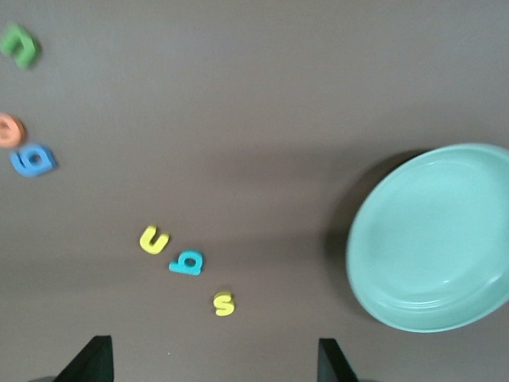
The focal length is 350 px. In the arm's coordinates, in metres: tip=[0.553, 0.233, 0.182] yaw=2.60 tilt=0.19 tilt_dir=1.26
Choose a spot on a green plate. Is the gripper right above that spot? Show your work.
Green plate: pixel (437, 248)
Where the gripper would land: (220, 221)
Gap right in the image ≈ 0.227 m
Gap up in the image ≈ -0.035 m
Image right, in the arm's axes = (cos(yaw), sin(yaw)) = (cos(2.60), sin(2.60)) = (-0.857, 0.516)
Image up, in the arm's axes = (-sin(yaw), cos(yaw)) = (-0.516, -0.857)
Move = gap right × image right + gap up × image up = 0.227 × (-0.857, 0.516) + (-0.035) × (-0.516, -0.857) = (-0.176, 0.147) m
New position = tip + move = (0.553, 0.233) + (-0.176, 0.147) = (0.377, 0.380) m
Length of the move = √((-0.176)² + 0.147²) = 0.229 m
Lined up (within 0.02 m)? 0.229 ≥ 0.02, so no
